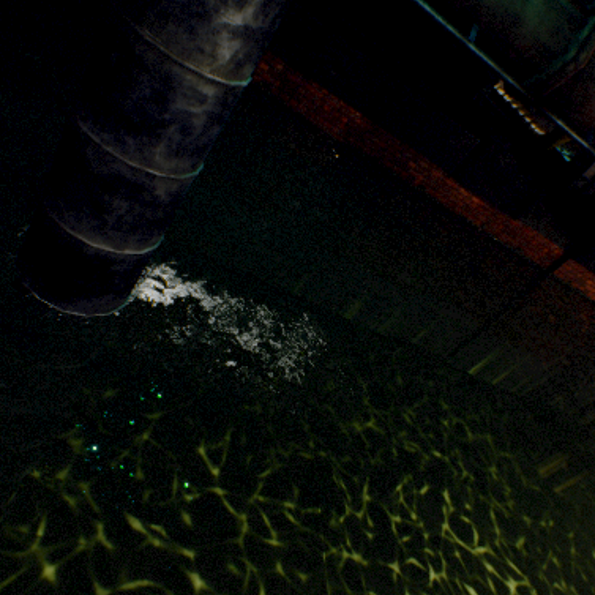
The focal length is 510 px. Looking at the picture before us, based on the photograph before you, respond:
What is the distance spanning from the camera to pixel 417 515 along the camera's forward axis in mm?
9289

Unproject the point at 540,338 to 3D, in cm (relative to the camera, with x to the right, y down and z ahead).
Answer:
(559, 97, 1139)

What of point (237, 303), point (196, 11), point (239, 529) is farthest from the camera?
point (237, 303)

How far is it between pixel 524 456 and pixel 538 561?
8.43 ft

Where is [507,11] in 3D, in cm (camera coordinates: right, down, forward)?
(214, -288, 520)

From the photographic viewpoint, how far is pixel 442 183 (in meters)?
8.66

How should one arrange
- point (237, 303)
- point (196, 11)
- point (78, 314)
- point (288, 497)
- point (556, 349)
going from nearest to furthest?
point (196, 11), point (78, 314), point (288, 497), point (237, 303), point (556, 349)

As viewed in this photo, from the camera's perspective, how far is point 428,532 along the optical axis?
9.17m

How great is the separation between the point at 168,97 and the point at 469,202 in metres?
7.76

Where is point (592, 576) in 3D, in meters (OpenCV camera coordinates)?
(6.77, 6.43, 11.10)

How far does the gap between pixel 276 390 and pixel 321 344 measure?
1.55 meters

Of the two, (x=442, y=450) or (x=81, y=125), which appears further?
(x=442, y=450)

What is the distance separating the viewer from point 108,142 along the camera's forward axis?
2.24 meters

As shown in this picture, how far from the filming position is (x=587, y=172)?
11.3 metres

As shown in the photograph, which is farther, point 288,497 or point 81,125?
point 288,497

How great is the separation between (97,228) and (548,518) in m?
12.5

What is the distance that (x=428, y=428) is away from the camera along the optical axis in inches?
425

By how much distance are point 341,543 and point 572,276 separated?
7.00 meters

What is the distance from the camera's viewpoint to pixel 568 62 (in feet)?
17.8

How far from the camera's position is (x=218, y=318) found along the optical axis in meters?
9.12

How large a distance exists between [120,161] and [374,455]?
8.46 meters

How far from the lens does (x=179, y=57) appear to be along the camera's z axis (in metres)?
2.01

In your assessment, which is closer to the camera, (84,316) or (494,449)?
(84,316)
